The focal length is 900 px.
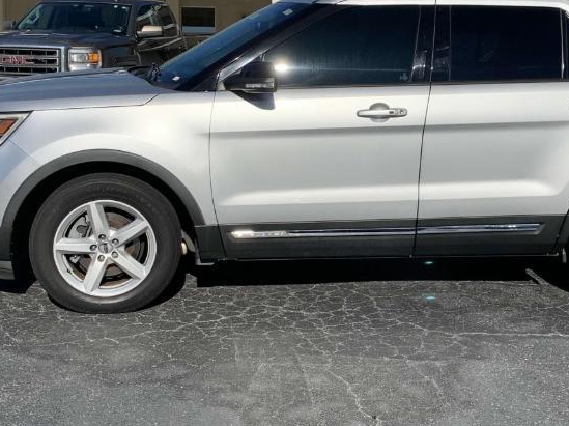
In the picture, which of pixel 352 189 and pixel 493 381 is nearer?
pixel 493 381

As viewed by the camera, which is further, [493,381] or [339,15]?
[339,15]

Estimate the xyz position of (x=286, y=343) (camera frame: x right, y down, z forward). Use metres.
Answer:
(0.01, 0.66, 4.61)

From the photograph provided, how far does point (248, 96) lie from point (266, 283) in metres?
1.32

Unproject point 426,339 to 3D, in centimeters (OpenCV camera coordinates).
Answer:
(74, 66, 466)

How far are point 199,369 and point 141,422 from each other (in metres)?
0.59

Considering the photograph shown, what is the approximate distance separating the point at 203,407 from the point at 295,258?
1.37 m

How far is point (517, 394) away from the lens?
13.1ft

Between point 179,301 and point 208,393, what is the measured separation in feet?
4.43

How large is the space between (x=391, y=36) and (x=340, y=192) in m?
0.94

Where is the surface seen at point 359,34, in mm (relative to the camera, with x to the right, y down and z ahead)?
(420, -1003, 5008)

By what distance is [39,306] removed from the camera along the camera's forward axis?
5230 mm

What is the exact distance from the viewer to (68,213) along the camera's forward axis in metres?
4.96

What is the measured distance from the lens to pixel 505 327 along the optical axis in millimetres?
4860

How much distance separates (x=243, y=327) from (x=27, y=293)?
144 centimetres

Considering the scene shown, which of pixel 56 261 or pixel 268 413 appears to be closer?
pixel 268 413

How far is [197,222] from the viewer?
16.2ft

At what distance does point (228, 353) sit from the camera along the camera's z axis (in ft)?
14.7

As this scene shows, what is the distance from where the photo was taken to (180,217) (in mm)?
5140

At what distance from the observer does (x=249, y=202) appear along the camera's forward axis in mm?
4916

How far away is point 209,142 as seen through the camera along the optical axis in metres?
4.87
